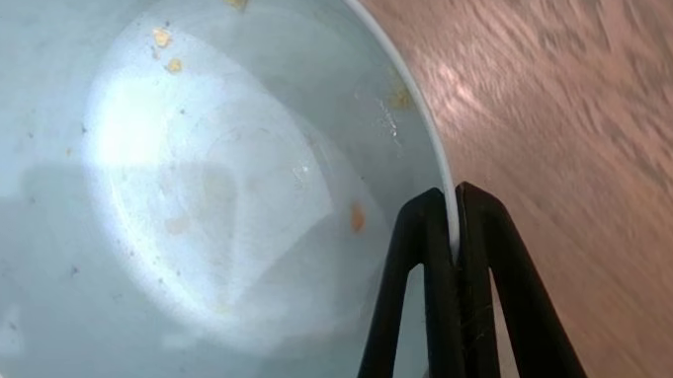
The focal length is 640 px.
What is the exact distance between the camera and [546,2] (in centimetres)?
65.3

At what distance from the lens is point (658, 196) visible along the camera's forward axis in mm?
662

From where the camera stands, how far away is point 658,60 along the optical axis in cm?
65.8

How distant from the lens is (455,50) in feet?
2.135

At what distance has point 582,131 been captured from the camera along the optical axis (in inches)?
25.85

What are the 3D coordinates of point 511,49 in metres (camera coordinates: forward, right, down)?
(0.652, 0.181, -0.143)

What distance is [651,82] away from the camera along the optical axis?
65.8cm

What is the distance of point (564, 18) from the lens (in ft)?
2.146

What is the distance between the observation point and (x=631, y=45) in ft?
2.155

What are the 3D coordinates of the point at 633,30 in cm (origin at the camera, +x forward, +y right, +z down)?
(65.7, 31.5, -16.8)

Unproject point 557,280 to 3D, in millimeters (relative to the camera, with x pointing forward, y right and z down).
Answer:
(664, 240, 99)

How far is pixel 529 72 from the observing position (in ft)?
2.142
